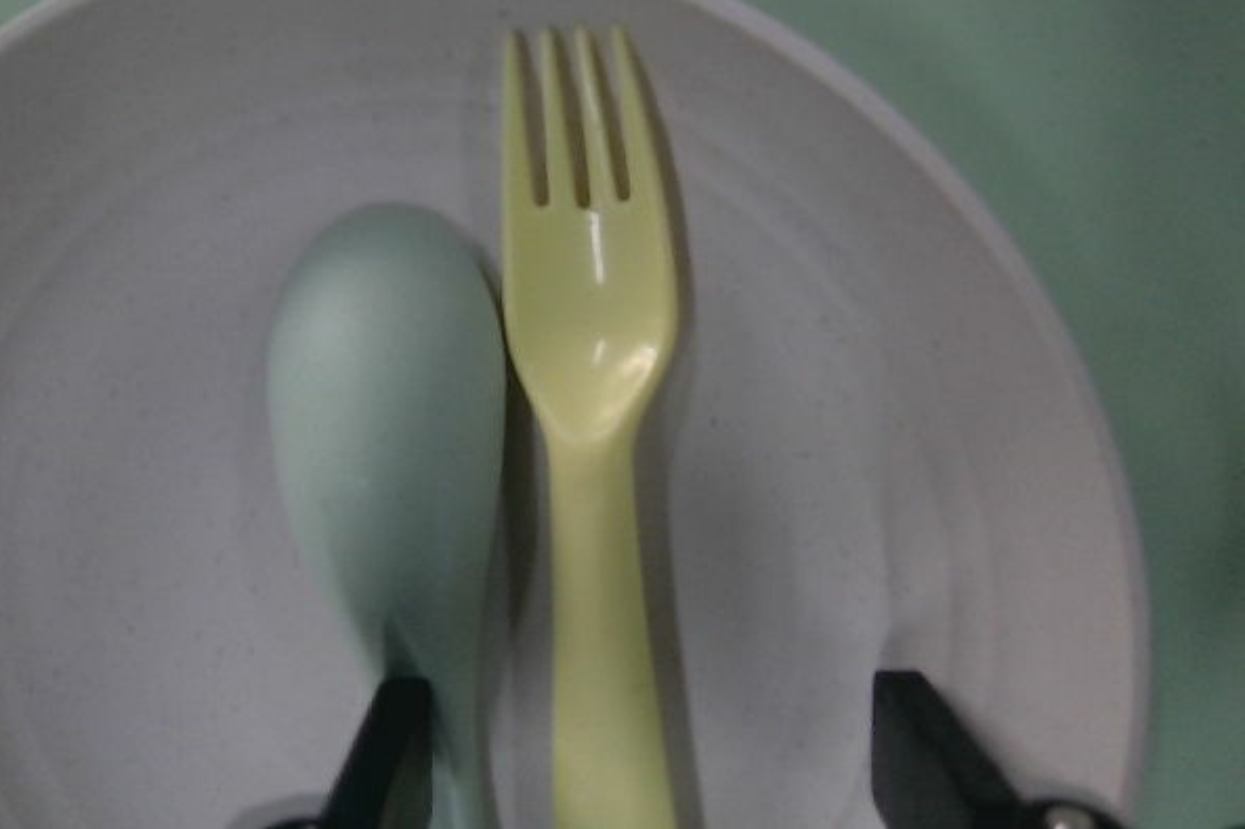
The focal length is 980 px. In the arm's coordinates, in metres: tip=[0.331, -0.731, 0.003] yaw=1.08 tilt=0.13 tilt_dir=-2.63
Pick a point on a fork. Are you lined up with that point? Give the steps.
Fork: at (588, 261)
Spot straight below the gripper: (649, 719)
Error right in the picture ≈ -0.006 m
Error up in the picture ≈ 0.074 m
Picture right, in the arm's axes = (cos(yaw), sin(yaw)) = (cos(1.08), sin(1.08)) = (0.471, 0.882)
Picture up, in the arm's axes = (-sin(yaw), cos(yaw)) = (-0.882, 0.471)
Move = error right × picture right + error up × picture up = -0.006 × (0.471, 0.882) + 0.074 × (-0.882, 0.471) = (-0.068, 0.030) m
Goal = tip + move = (0.331, -0.731) + (-0.068, 0.030) = (0.263, -0.701) m
Length of the move = √((-0.068)² + 0.030²) = 0.074 m
Lined up (within 0.02 m)? 0.074 ≥ 0.02, so no
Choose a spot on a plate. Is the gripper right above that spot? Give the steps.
Plate: at (882, 485)
Spot straight below the gripper: (649, 719)
Error right in the picture ≈ 0.035 m
Error up in the picture ≈ 0.040 m
Picture right, in the arm's axes = (cos(yaw), sin(yaw)) = (cos(1.08), sin(1.08)) = (0.471, 0.882)
Picture up, in the arm's axes = (-sin(yaw), cos(yaw)) = (-0.882, 0.471)
Move = error right × picture right + error up × picture up = 0.035 × (0.471, 0.882) + 0.040 × (-0.882, 0.471) = (-0.019, 0.050) m
Goal = tip + move = (0.331, -0.731) + (-0.019, 0.050) = (0.312, -0.681) m
Length of the move = √((-0.019)² + 0.050²) = 0.053 m
Lined up (within 0.02 m)? 0.053 ≥ 0.02, so no
